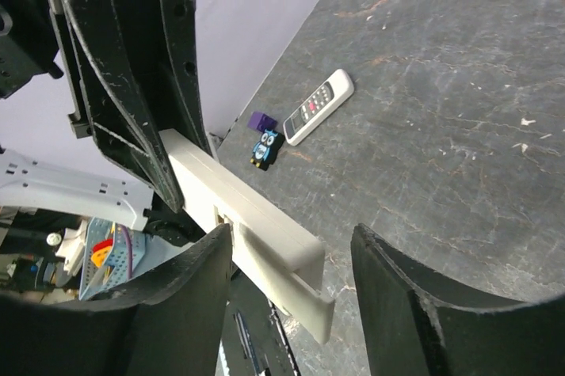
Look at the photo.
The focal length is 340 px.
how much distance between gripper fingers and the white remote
389 millimetres.
